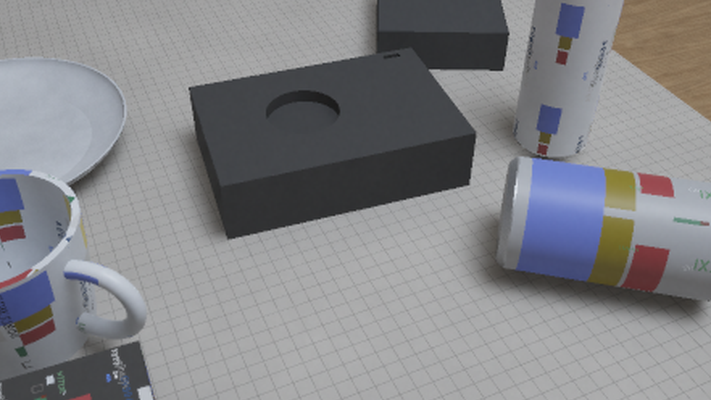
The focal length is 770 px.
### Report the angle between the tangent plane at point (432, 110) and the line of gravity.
90 deg

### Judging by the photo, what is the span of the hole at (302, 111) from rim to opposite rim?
5 cm

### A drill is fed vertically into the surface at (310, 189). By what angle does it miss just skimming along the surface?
0 deg

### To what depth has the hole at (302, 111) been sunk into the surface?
1 cm

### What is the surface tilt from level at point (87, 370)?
0 deg

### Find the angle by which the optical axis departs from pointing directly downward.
48 deg

